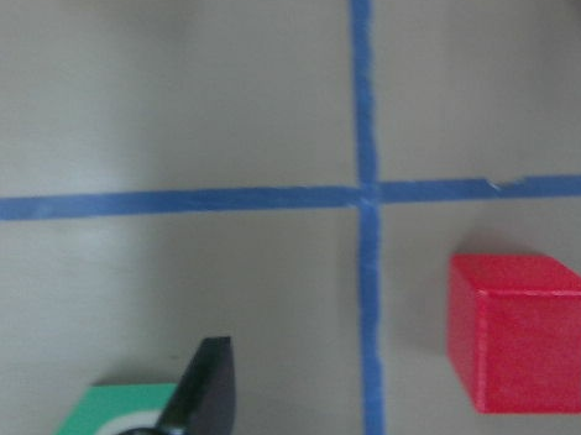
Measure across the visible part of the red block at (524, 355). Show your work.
Physical size: about 6.4 cm
Edge pixels: (523, 412), (527, 256)
Size in the image = sqrt((527 - 523)^2 + (412 - 256)^2) = 156 px
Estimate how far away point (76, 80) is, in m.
0.238
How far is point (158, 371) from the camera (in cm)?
25.2
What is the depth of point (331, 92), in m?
0.246
